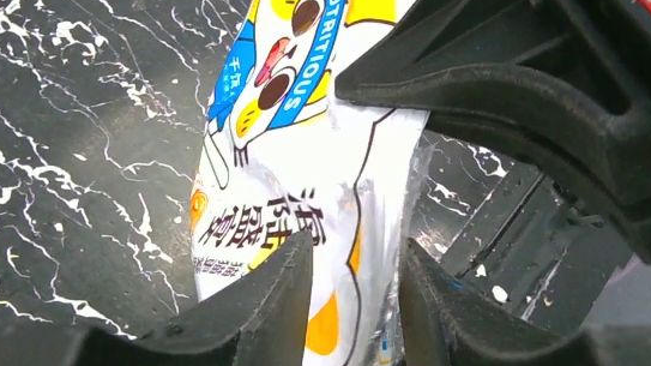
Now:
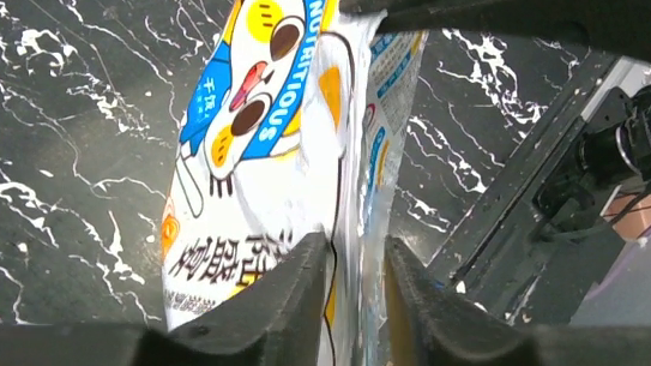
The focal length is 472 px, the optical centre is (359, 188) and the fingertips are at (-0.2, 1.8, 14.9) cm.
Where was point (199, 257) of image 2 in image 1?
[226, 225]
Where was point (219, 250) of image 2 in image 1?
[245, 217]
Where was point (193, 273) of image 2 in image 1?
[221, 239]
